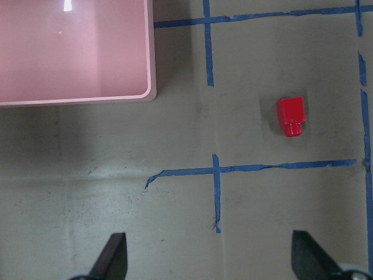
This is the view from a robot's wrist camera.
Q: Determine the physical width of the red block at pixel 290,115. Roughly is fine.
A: approximately 40 mm
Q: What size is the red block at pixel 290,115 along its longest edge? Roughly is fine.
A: approximately 56 mm
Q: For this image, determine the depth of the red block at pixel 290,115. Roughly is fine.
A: approximately 397 mm
